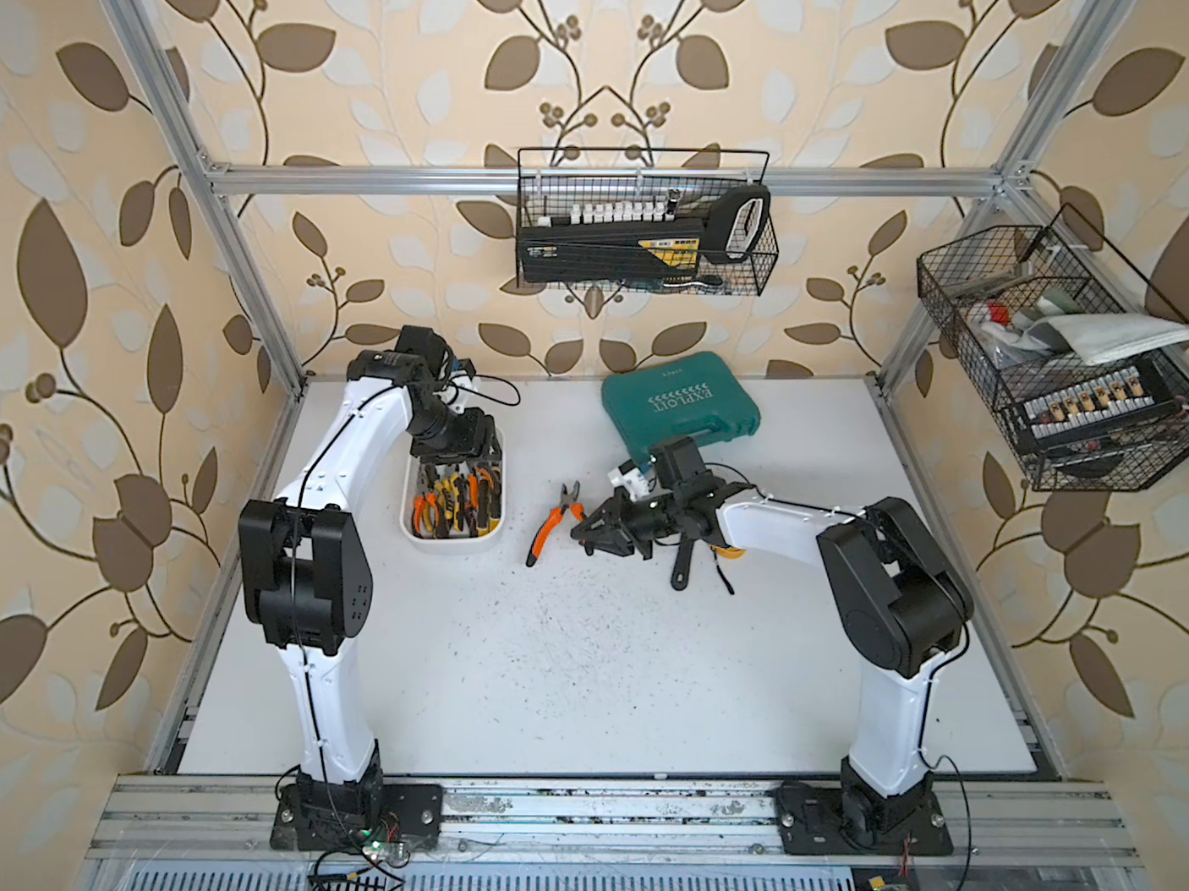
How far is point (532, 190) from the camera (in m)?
0.934
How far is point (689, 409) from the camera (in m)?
1.119
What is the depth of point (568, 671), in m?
0.875
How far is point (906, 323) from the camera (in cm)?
116.2
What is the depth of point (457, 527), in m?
0.990
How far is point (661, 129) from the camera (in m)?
0.891
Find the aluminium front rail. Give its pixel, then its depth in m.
(139, 819), 0.766 m
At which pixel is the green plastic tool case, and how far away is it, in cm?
(693, 399), 113.3 cm
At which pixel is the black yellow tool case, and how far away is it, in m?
(552, 253), 0.847 m
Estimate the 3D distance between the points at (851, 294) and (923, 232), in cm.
14.4
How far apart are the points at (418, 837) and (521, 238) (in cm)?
75.6
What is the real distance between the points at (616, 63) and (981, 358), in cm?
59.2
